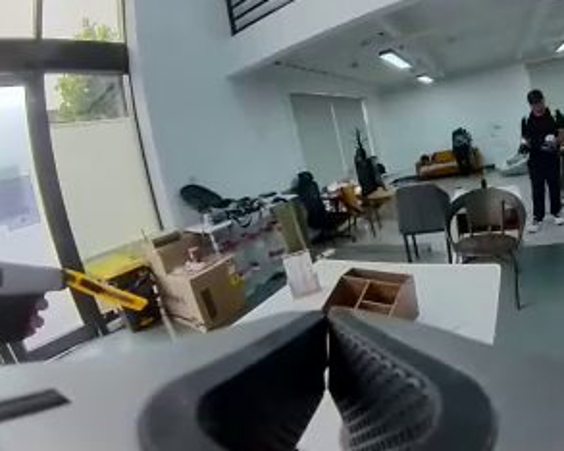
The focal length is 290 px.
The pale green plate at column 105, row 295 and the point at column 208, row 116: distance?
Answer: I can't tell, because I don't see any pale green plate.
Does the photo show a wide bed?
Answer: no
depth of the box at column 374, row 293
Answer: Close to 73 centimeters.
